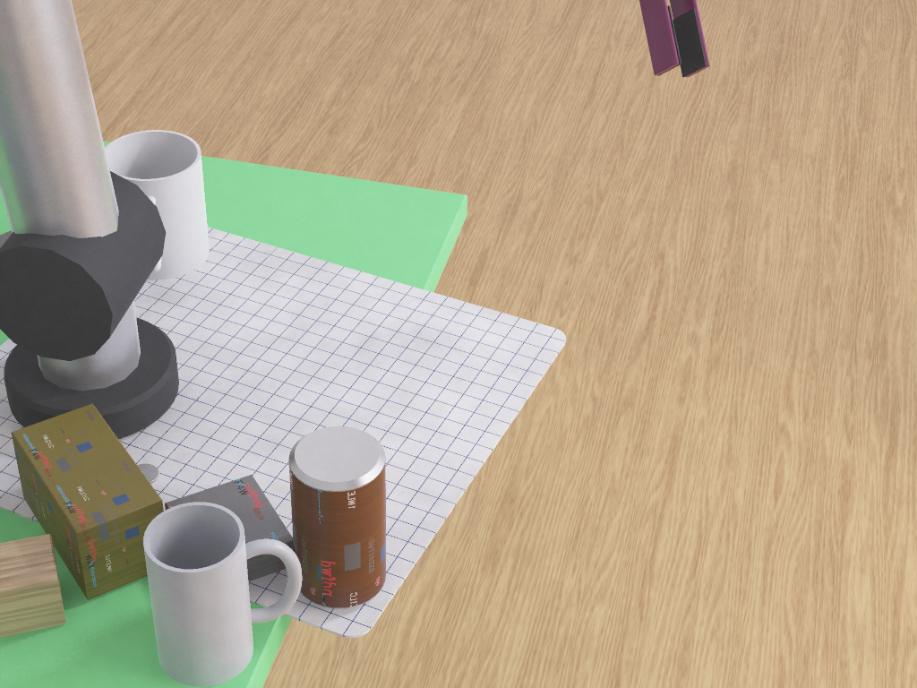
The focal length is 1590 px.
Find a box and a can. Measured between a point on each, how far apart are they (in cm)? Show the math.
Box: at (87, 497), depth ~ 112.5 cm
Can: at (339, 515), depth ~ 107.8 cm
Gap across the image ~ 18.2 cm
Depth gap = 112.5 - 107.8 = 4.7 cm
Total distance = sqrt(gap across the image**2 + depth gap**2) = sqrt(18.2**2 + 4.7**2) = 18.8 cm
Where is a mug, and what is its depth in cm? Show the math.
Location: (209, 597)
Opposite edges: (215, 504), (238, 675)
Apparent size = sqrt((238 - 215)**2 + (675 - 504)**2) = 173 px
True size ~ 12.1 cm
Distance from the camera = focal length * true size / apparent size = 1590 * 12.1 / 173 = 111.2 cm
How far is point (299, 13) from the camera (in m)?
3.683
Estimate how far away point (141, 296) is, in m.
1.432
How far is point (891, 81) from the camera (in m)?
3.489
